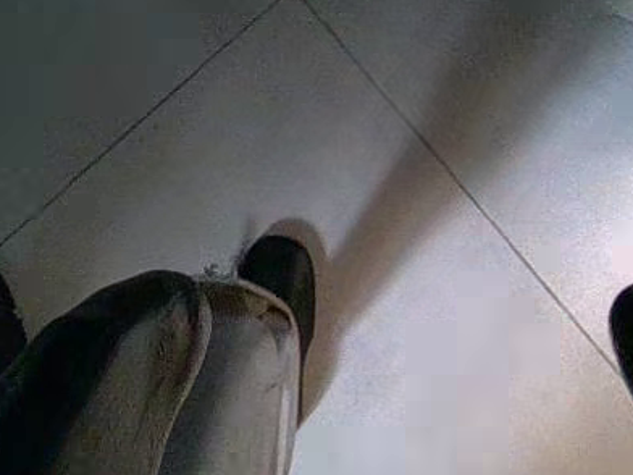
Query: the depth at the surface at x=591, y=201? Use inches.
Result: Somewhere near 23.4 in.
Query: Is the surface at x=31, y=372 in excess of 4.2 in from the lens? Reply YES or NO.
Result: NO
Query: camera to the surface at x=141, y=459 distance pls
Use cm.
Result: The surface at x=141, y=459 sits about 8.3 cm away.
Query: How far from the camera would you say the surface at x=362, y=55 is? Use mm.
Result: The depth is 590 mm.
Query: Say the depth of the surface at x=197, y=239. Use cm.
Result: I'd say 60.8 cm.
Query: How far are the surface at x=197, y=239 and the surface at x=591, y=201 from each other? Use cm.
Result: Just about 36.6 cm.
